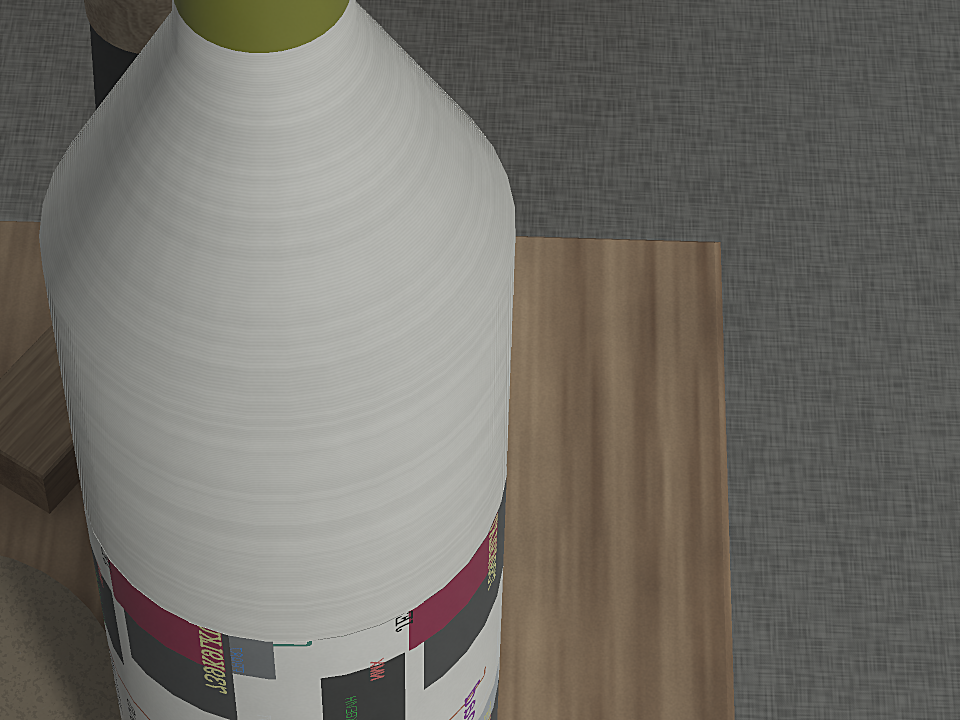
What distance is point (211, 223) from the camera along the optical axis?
492 millimetres

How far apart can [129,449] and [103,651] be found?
0.219 m

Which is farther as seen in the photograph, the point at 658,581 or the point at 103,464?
the point at 658,581

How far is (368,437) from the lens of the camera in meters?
0.519

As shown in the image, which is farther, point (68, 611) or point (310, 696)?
point (68, 611)

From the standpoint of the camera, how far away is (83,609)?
74.8 centimetres

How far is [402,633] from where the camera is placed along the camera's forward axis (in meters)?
0.580

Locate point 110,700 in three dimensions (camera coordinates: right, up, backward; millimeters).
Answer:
(-94, -87, -733)

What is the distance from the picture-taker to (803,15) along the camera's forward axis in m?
2.168

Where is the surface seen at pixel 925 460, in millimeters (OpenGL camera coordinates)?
(298, -67, -1930)

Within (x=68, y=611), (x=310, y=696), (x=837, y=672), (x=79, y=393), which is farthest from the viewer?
(x=837, y=672)

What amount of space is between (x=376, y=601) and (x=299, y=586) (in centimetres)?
1.9

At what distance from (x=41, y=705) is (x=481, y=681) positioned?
0.151m

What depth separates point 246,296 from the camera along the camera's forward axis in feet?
1.631

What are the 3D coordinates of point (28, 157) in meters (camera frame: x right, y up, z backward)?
(-0.325, 0.146, -2.075)

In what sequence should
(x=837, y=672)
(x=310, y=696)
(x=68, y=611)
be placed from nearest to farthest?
(x=310, y=696)
(x=68, y=611)
(x=837, y=672)

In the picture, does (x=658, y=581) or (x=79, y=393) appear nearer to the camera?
(x=79, y=393)

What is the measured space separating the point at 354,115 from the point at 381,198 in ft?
0.054

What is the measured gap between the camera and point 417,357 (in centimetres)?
51.1

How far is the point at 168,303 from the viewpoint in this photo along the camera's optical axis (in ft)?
1.646

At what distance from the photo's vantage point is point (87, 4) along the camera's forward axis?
0.582 metres

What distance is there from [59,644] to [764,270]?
1.325 meters
